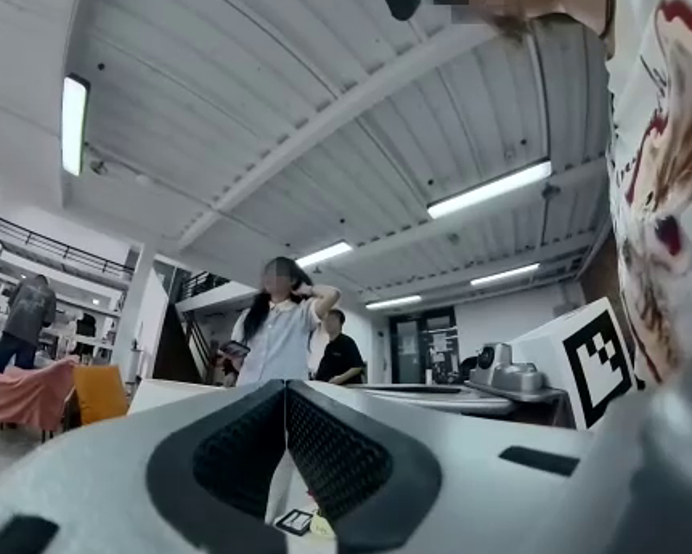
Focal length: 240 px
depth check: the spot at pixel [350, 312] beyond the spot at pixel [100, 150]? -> Yes.
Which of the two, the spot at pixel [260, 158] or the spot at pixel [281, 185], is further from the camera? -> Looks like the spot at pixel [281, 185].
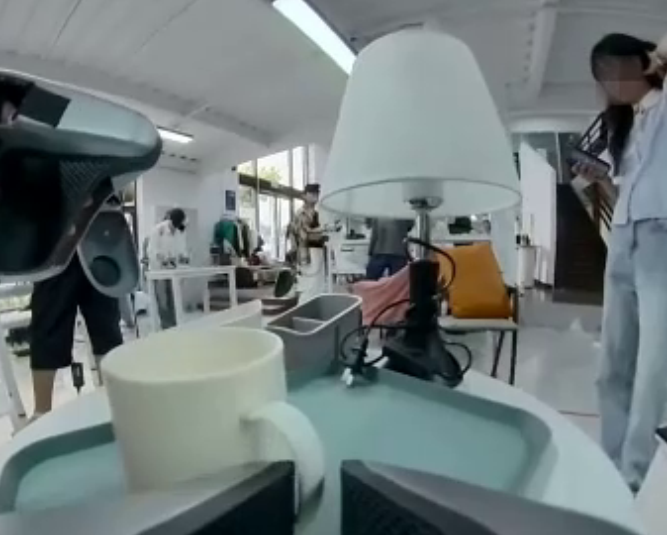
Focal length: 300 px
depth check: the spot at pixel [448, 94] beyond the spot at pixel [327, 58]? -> No.
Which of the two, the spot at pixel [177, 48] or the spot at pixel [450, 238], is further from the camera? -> Looks like the spot at pixel [450, 238].
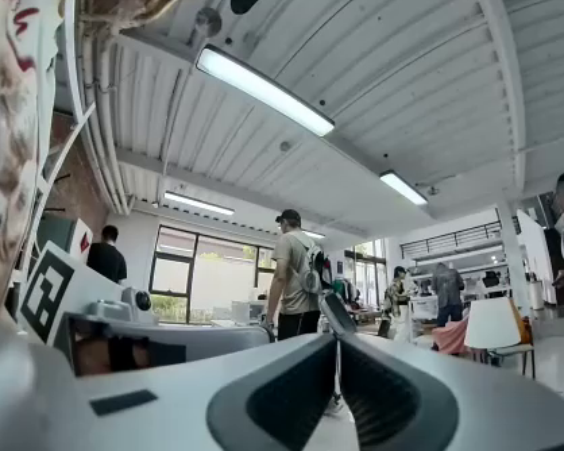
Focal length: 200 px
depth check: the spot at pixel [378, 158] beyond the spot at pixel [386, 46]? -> Yes.
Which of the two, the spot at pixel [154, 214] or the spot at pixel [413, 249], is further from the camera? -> Looks like the spot at pixel [413, 249].
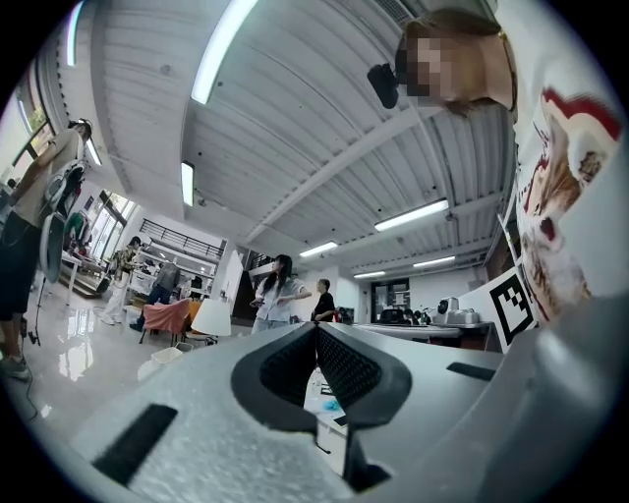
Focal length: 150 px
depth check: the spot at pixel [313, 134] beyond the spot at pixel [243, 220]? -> No.
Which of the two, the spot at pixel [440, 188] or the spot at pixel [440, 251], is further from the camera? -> Looks like the spot at pixel [440, 251].
